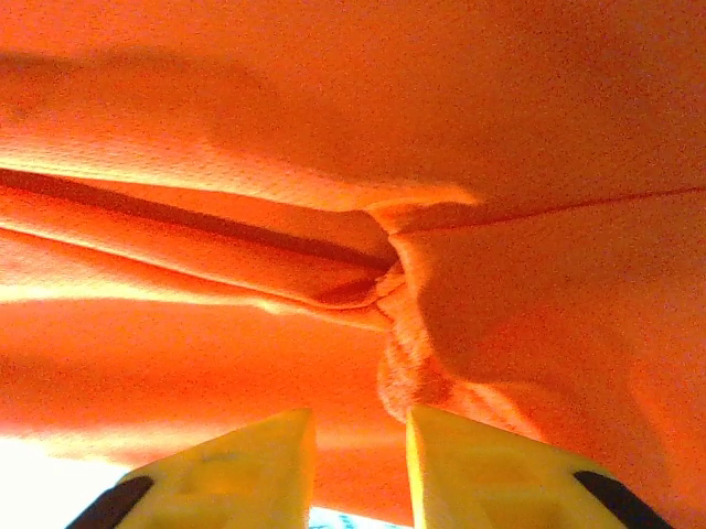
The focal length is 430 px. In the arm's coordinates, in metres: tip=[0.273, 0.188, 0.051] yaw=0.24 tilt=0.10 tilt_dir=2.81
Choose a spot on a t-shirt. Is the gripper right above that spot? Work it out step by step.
T-shirt: pixel (332, 131)
Spot straight below the gripper: (369, 341)
Error right in the picture: about -0.007 m
Error up in the picture: about 0.059 m
Picture right, in the arm's axes = (cos(yaw), sin(yaw)) = (cos(0.24), sin(0.24)) = (0.971, 0.238)
Picture up, in the arm's axes = (-sin(yaw), cos(yaw)) = (-0.238, 0.971)
Move = error right * picture right + error up * picture up = -0.007 * (0.971, 0.238) + 0.059 * (-0.238, 0.971) = (-0.021, 0.056) m
New position = tip + move = (0.273, 0.188) + (-0.021, 0.056) = (0.252, 0.244) m
Length of the move = sqrt((-0.021)^2 + 0.056^2) = 0.060 m
Lined up (within 0.02 m)? 0.060 >= 0.02, so no
